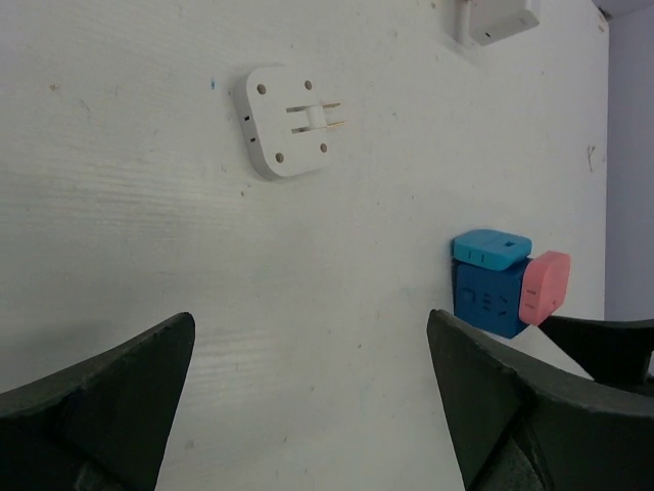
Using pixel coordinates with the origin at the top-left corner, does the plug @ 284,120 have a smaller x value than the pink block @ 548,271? yes
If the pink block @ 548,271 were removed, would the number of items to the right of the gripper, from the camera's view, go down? yes
